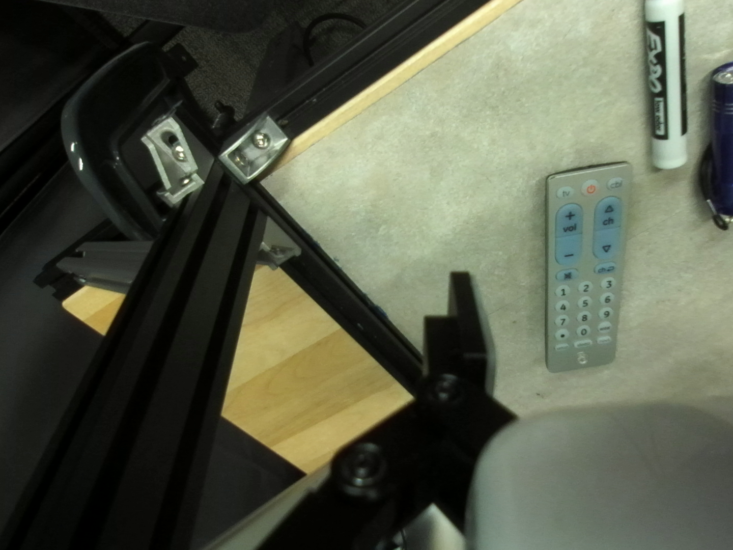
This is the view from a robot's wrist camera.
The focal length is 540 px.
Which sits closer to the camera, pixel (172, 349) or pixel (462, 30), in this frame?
pixel (172, 349)
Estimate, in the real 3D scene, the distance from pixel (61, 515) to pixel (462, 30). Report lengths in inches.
9.9 inches
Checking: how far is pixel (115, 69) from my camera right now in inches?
13.1 inches
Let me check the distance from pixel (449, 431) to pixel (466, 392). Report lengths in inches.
0.4 inches
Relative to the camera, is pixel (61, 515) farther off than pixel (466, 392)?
yes
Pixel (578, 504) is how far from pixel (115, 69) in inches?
13.8 inches
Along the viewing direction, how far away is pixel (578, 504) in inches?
2.6 inches
